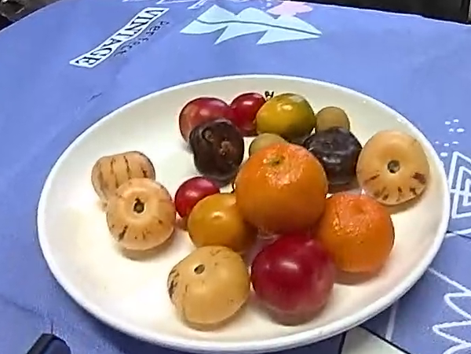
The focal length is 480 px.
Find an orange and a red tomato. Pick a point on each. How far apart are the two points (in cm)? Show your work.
Orange: pixel (353, 230), depth ≈ 24.7 cm
Red tomato: pixel (292, 273), depth ≈ 22.9 cm
Offset in the image plane ≈ 3.8 cm
Depth offset = 24.7 - 22.9 = 1.8 cm
Distance = √(offset in the image plane² + depth offset²) = √(3.8² + 1.8²) = 4.2 cm
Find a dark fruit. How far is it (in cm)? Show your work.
Position in the image: (213, 141)
Edge pixels: (211, 120), (226, 180)
Apparent size = √((226 - 211)² + (180 - 120)²) = 62 px
Actual size ≈ 4.1 cm
Depth = focal length · actual size / apparent size = 480 · 4.1 / 62 = 31.7 cm
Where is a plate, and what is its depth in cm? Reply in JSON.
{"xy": [122, 290], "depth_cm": 26.0}
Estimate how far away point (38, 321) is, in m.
0.248
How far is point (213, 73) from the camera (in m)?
0.466
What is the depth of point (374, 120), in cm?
35.2
